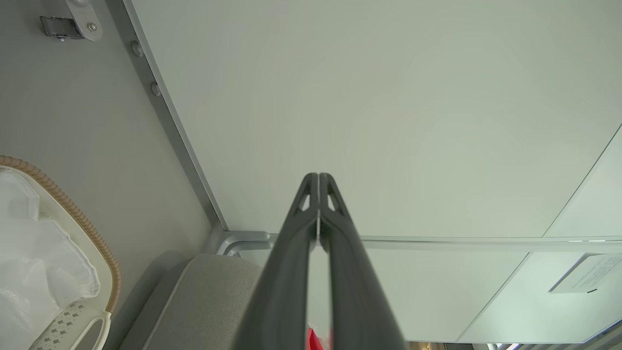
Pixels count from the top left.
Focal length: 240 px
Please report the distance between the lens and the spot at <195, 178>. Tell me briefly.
Close to 838 millimetres.
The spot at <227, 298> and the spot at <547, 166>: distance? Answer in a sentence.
It comes to 897 millimetres.
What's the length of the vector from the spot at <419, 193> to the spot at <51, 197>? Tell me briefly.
795 millimetres or so.
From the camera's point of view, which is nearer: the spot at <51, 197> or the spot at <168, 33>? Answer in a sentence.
The spot at <51, 197> sits closer.
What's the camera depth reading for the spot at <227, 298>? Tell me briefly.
543 millimetres or so.
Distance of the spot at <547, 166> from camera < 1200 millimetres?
yes
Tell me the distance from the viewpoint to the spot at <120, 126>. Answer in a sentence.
I'd estimate 543 millimetres.
